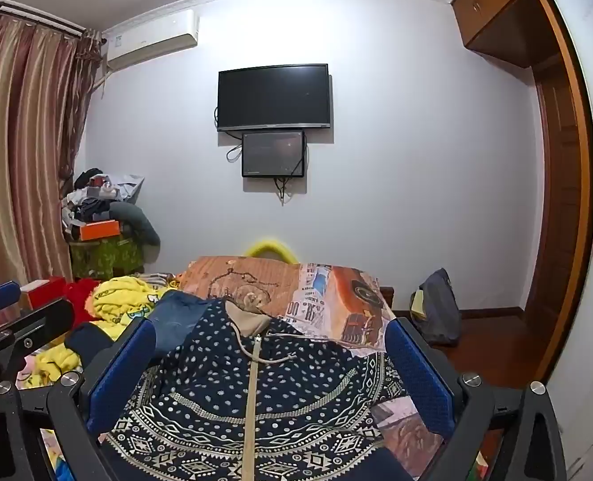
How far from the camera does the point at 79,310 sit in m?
0.65

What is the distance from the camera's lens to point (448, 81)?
4.795ft

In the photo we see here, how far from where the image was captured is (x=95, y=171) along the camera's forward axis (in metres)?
1.76

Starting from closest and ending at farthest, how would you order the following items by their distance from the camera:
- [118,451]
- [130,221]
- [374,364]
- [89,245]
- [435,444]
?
[118,451], [435,444], [374,364], [89,245], [130,221]

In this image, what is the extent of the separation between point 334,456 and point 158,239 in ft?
6.39

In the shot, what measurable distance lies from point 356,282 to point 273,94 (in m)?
1.25

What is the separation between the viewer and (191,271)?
3.082 ft

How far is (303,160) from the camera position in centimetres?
161.6

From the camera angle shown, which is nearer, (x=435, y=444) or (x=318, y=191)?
(x=435, y=444)

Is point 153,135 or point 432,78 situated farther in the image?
point 153,135

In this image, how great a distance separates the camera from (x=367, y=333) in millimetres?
758

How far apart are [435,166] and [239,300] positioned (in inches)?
58.52

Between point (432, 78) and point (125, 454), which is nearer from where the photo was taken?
point (125, 454)

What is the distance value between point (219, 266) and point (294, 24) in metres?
1.70

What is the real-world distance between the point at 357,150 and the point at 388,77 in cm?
57.6

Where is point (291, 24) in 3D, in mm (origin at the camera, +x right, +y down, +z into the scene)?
(11, -1502, 1477)

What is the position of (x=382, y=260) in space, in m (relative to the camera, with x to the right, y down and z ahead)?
(0.572, 0.129, 1.765)

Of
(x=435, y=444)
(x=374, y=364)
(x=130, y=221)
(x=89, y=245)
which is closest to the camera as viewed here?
(x=435, y=444)

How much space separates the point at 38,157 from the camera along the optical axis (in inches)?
48.15

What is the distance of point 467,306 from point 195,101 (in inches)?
98.56

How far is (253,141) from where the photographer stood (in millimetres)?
1617

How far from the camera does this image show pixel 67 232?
1.41 meters

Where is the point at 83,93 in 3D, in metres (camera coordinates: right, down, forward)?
(-1.744, -1.273, 1.537)
